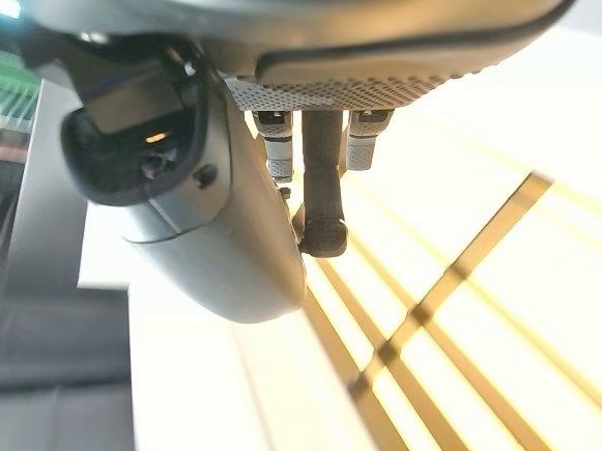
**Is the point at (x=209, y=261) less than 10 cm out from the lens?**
yes

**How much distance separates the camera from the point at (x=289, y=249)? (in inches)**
3.6 in

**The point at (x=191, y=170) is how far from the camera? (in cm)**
5.0 cm

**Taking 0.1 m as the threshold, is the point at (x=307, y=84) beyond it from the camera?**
no

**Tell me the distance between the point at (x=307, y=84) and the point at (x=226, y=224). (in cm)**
3.3 cm

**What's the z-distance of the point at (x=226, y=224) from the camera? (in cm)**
6.1 cm

